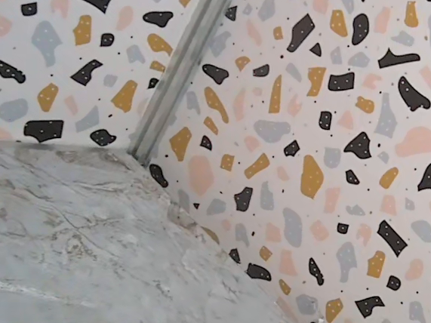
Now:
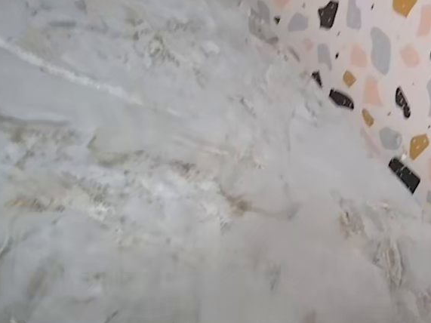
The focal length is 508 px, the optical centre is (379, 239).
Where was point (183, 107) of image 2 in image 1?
[98, 299]
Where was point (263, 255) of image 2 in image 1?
out of view
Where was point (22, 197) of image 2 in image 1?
out of view
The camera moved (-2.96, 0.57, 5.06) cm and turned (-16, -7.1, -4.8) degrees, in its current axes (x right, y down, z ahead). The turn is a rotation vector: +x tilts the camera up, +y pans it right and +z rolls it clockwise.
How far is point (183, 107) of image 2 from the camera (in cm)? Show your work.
In image 1: (98, 299)
Lens distortion: small, but non-square pixels can throw off triangulation
Estimated depth: about 51.8 cm
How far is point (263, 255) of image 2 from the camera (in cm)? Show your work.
In image 1: out of view, so can't triangulate
Estimated depth: about 46.9 cm
